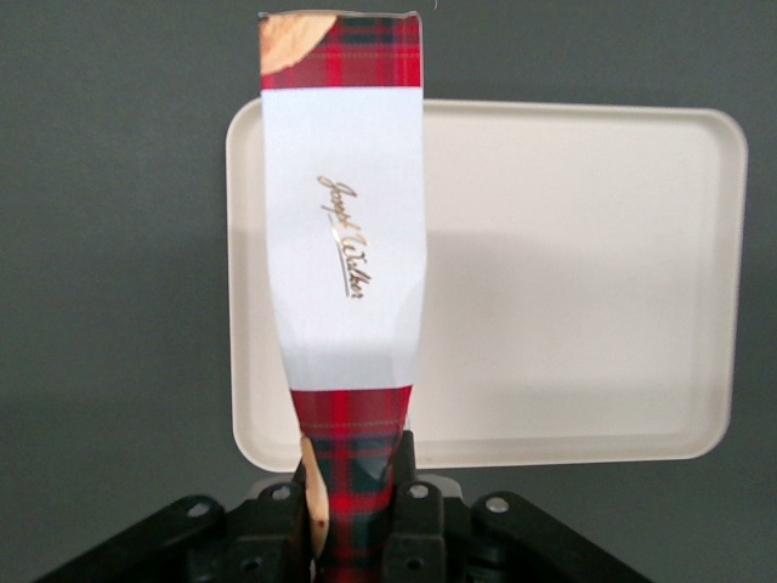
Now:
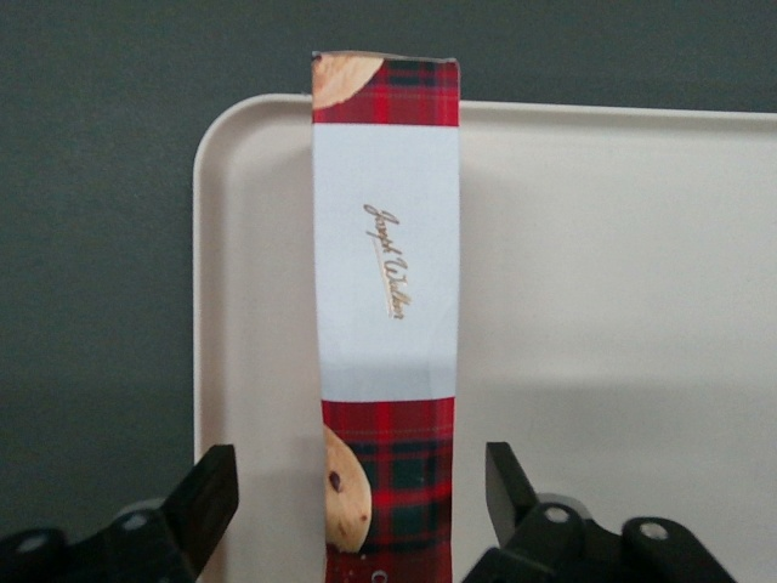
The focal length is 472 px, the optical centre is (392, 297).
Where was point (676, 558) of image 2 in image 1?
on the gripper
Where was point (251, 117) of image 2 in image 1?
[257, 114]
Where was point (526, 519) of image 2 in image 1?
on the gripper
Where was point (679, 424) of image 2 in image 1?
[517, 302]
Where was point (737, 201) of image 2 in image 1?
[554, 166]
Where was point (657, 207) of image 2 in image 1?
[504, 169]
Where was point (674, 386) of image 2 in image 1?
[514, 279]
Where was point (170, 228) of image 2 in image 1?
[209, 181]
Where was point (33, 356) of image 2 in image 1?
[130, 257]
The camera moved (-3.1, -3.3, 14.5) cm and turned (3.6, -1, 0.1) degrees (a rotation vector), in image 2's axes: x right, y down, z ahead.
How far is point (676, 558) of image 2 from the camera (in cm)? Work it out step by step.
In image 1: it moves with the camera, so can't triangulate
Estimated depth ≈ 8.9 cm
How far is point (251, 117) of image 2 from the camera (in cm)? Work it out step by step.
In image 1: (257, 114)
Lens distortion: small
With the camera's turn undone = (257, 114) rotated by (-3.6, 1, -0.1) degrees = (268, 148)
Shift in y = 148 - 117 = 31 px
Pixels from centre = 148 - 297 = -149 px
Depth = (focal length * move down - pixels from centre * move ahead) / shift = (472 * (-3.3) - (-149) * 14.5) / 31 = (-1557.6 - (-2160.5)) / 31 = 602.9 / 31 = 19.4 cm
